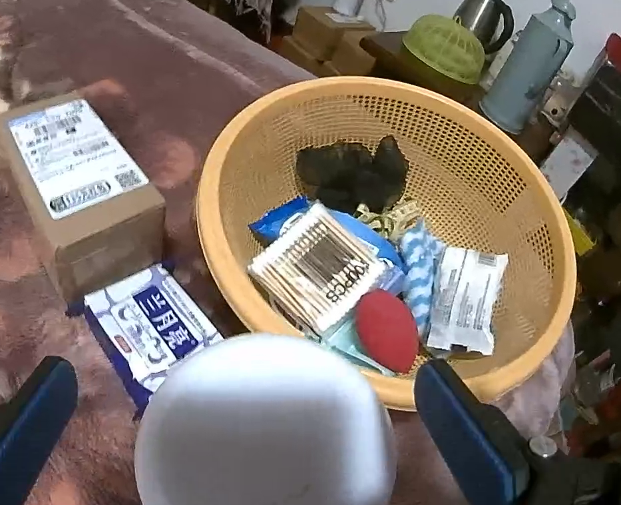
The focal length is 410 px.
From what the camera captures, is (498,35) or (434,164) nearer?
(434,164)

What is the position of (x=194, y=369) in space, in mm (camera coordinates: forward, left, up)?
(136, 40, -42)

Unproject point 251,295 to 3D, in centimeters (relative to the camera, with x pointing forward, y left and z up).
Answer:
(20.9, 3.0, -2.2)

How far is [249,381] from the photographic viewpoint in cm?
13.9

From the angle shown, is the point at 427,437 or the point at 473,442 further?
the point at 427,437

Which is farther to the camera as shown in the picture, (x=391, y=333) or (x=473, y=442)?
(x=391, y=333)

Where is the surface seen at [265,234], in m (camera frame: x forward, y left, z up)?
(0.314, 0.035, 0.014)

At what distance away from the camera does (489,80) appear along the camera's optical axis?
1.030m

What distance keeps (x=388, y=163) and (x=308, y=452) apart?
0.914 feet

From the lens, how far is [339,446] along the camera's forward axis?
135 millimetres

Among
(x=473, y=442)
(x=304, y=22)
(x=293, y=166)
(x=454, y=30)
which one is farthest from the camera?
(x=304, y=22)

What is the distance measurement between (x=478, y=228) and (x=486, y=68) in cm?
94.5

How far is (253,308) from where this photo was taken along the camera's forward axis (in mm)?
207

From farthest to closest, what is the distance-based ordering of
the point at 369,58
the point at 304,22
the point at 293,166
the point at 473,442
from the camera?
the point at 304,22, the point at 369,58, the point at 293,166, the point at 473,442

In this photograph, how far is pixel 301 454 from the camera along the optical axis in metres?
0.130

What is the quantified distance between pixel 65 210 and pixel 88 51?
32.9 centimetres

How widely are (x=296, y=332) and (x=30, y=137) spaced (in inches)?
10.00

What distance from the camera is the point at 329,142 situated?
360 mm

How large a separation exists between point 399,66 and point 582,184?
0.564 metres

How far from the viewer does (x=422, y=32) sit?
987 millimetres

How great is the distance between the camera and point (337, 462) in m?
0.132

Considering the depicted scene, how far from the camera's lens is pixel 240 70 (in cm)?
46.0
